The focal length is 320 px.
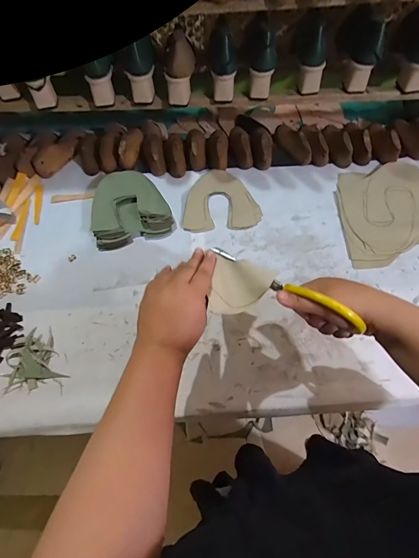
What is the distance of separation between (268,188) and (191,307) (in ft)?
1.60

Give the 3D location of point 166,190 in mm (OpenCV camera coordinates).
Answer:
(-103, -214, 772)

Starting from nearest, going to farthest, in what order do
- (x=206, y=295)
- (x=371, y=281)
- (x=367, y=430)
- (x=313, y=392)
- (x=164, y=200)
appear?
1. (x=206, y=295)
2. (x=313, y=392)
3. (x=371, y=281)
4. (x=164, y=200)
5. (x=367, y=430)

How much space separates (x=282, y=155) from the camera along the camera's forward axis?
2.656 feet

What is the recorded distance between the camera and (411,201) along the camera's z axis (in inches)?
28.82

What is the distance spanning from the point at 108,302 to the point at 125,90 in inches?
20.18

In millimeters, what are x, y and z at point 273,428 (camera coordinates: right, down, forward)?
(243, 566, 1215)

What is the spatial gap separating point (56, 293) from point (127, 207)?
24.3cm

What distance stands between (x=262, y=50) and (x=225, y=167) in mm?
248

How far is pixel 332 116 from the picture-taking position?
41.65 inches

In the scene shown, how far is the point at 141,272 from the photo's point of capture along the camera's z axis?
0.68m

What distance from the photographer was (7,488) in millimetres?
1165

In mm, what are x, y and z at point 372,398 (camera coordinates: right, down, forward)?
(278, 205, 551)

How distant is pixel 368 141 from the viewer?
0.76m

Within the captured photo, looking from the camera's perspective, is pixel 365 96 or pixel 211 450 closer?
pixel 365 96

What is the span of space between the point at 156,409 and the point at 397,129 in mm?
849

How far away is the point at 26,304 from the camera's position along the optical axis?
0.66 metres

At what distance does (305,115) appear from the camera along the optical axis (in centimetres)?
108.8

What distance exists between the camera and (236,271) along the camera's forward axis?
0.44 metres

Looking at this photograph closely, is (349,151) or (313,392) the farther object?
(349,151)

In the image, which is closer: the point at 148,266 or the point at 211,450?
the point at 148,266

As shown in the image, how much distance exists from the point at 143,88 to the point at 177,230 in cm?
33.5

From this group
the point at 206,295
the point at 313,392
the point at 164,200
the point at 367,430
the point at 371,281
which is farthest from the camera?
the point at 367,430
